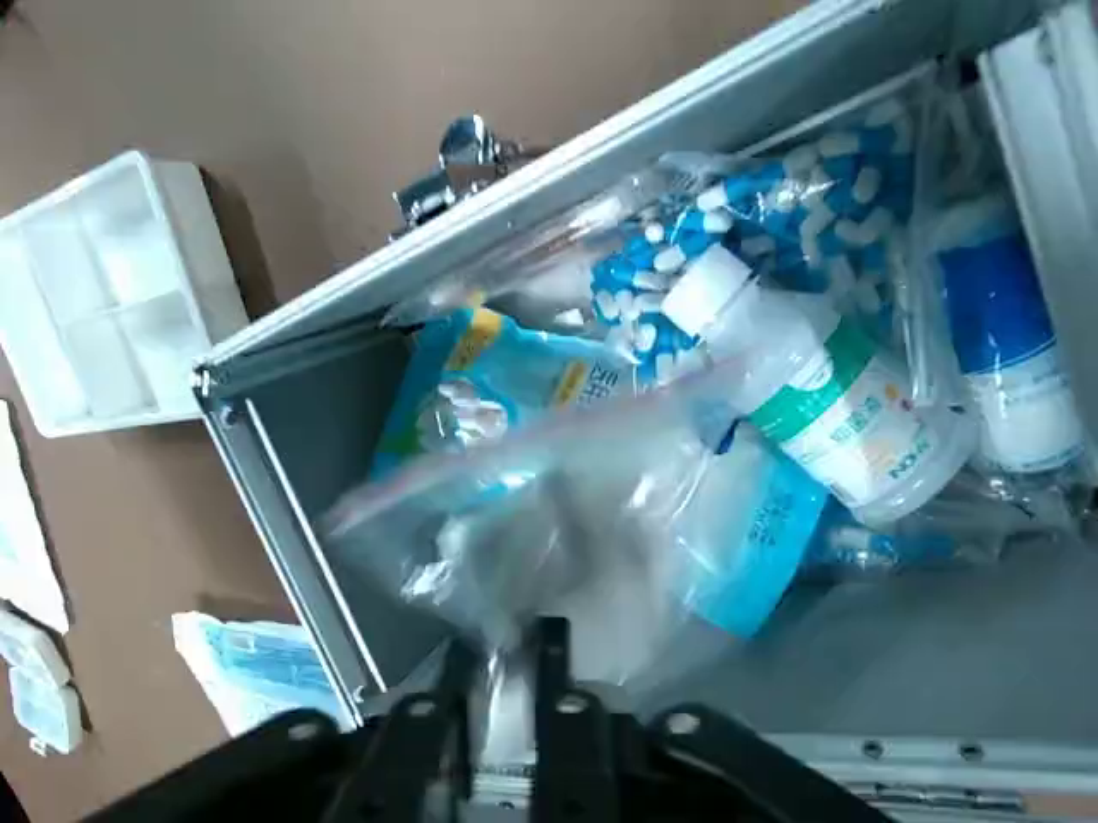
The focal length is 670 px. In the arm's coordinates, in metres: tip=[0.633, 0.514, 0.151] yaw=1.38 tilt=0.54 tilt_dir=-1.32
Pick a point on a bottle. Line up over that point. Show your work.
Bottle: pixel (826, 395)
Where the gripper would land: (562, 593)
Error right in the image ≈ 0.053 m
Error up in the image ≈ 0.043 m
Image right, in the arm's axes = (cos(yaw), sin(yaw)) = (cos(1.38), sin(1.38)) = (0.190, 0.982)
Image up, in the arm's axes = (-sin(yaw), cos(yaw)) = (-0.982, 0.190)
Move = error right × image right + error up × image up = 0.053 × (0.190, 0.982) + 0.043 × (-0.982, 0.190) = (-0.032, 0.060) m
New position = tip + move = (0.633, 0.514) + (-0.032, 0.060) = (0.601, 0.574) m
Distance to move = √((-0.032)² + 0.060²) = 0.068 m
Already lined up (within 0.02 m)? 0.068 ≥ 0.02, so no
